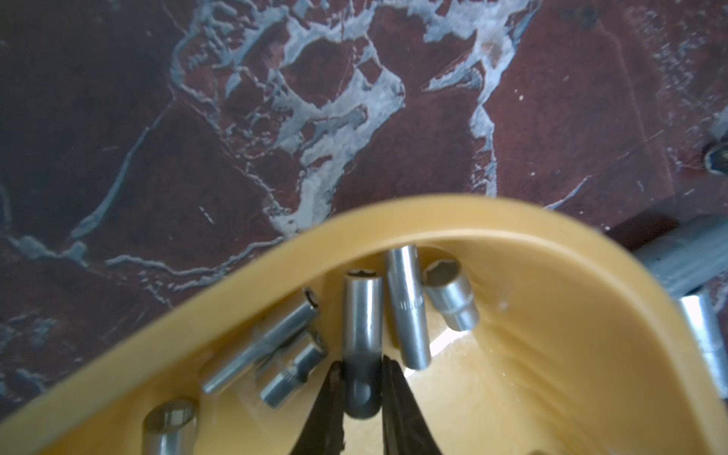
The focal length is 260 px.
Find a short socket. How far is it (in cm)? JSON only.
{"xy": [448, 289], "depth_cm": 8.9}
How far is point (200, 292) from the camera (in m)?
0.098
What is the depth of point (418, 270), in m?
0.092
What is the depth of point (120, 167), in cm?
9.2
